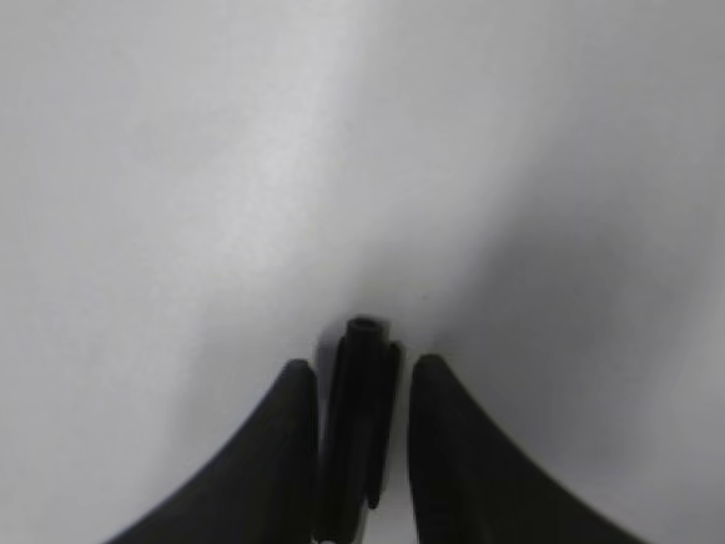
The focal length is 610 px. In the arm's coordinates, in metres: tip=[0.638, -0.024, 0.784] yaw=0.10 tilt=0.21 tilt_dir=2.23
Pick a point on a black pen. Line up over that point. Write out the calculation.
Black pen: pixel (367, 361)
Going straight down, the gripper lands at: (366, 403)
Gap right in the image ≈ 0.000 m
Gap up in the image ≈ 0.009 m
Image right, in the arm's axes = (cos(yaw), sin(yaw)) = (cos(0.10), sin(0.10)) = (0.995, 0.100)
Image up, in the arm's axes = (-sin(yaw), cos(yaw)) = (-0.100, 0.995)
Move = gap right * image right + gap up * image up = 0.000 * (0.995, 0.100) + 0.009 * (-0.100, 0.995) = (-0.001, 0.009) m
Target = tip + move = (0.638, -0.024) + (-0.001, 0.009) = (0.637, -0.015) m
Distance to move = sqrt((-0.001)^2 + 0.009^2) = 0.009 m
Lined up already (within 0.02 m)? 0.009 < 0.02, so yes
